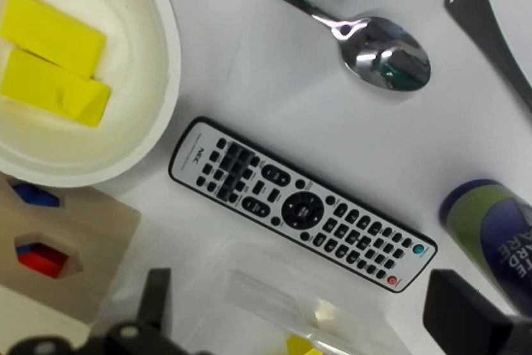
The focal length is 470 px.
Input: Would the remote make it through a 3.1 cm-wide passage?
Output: No
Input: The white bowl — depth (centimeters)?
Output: It's about 28 cm away.
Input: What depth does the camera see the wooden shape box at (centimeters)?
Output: The wooden shape box sits about 31 cm away.
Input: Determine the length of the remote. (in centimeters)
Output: Approximately 21 cm.
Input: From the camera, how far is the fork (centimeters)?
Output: 31 cm from the camera.
